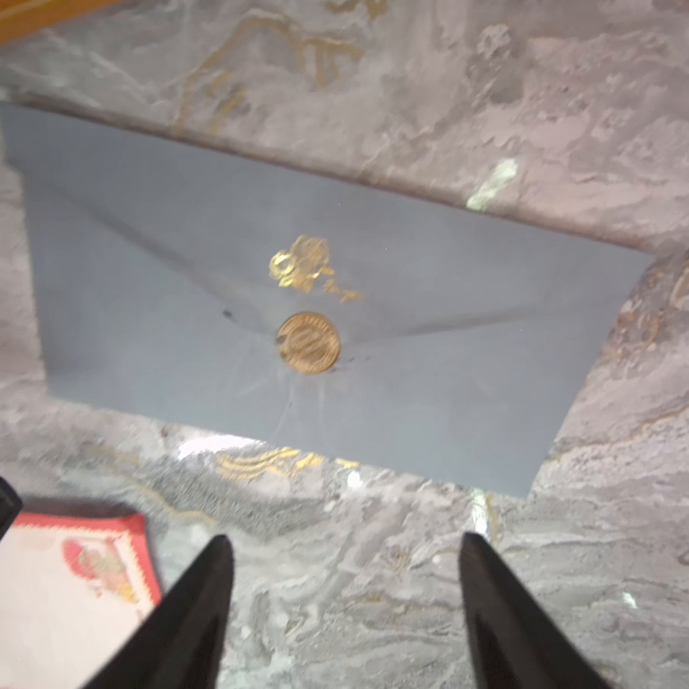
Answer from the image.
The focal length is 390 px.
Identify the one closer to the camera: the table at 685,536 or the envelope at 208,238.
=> I'd say the envelope.
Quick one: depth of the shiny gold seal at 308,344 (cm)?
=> 15.4 cm, roughly.
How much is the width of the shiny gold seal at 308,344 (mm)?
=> I'd put it at 26 mm.
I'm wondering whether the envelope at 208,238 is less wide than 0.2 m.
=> Yep
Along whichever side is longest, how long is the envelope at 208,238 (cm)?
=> That's around 22.0 cm.
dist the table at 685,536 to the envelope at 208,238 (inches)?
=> My estimate is 9.9 in.
